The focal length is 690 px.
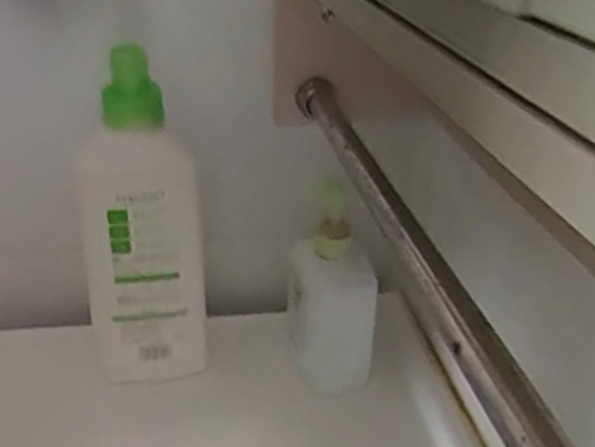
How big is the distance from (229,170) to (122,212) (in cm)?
15.0

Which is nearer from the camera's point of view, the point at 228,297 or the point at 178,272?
the point at 178,272

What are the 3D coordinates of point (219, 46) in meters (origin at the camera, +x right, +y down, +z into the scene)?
(-0.065, -0.148, 0.579)

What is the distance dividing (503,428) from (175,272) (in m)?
0.36

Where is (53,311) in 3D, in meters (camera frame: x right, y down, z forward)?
(-0.228, 0.082, 0.642)

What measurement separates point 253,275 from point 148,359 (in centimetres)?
13.1

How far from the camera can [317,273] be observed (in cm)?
57.6

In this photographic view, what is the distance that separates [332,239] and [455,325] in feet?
0.99

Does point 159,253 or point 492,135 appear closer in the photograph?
point 492,135

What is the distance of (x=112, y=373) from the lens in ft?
1.97

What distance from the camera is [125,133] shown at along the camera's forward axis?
50.7 cm

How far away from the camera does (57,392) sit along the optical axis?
0.62m

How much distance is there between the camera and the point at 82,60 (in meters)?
0.69

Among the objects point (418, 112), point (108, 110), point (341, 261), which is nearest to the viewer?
point (418, 112)

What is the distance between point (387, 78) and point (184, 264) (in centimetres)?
21.6

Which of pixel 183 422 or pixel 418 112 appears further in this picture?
pixel 183 422

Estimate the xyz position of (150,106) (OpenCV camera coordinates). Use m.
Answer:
(-0.108, -0.086, 0.506)

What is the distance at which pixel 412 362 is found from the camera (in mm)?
599

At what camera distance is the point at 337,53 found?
1.623 feet

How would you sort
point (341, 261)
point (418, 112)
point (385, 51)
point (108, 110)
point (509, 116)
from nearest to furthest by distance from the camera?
1. point (509, 116)
2. point (385, 51)
3. point (418, 112)
4. point (108, 110)
5. point (341, 261)

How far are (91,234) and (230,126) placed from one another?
161 mm

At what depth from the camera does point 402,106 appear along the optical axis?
0.46m

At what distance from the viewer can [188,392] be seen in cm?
59.8
